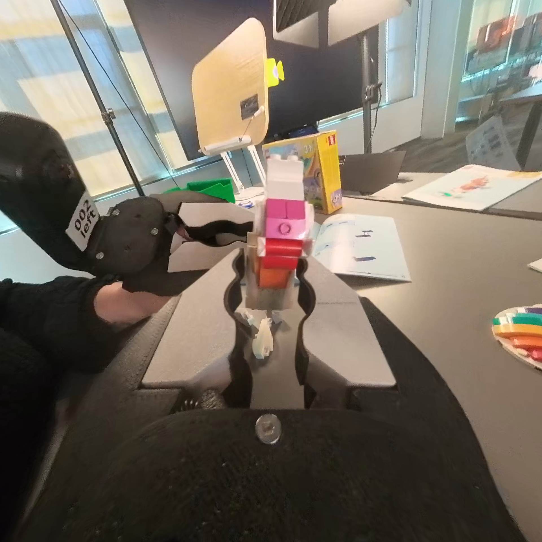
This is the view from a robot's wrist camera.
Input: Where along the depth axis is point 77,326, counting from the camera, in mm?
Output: approx. 241 mm
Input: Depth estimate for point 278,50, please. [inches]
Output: approx. 57 in
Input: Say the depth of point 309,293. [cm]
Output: approx. 10 cm
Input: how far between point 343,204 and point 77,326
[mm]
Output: approx. 476 mm
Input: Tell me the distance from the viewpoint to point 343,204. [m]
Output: approx. 0.48 m
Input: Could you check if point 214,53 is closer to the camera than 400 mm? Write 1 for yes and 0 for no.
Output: 0
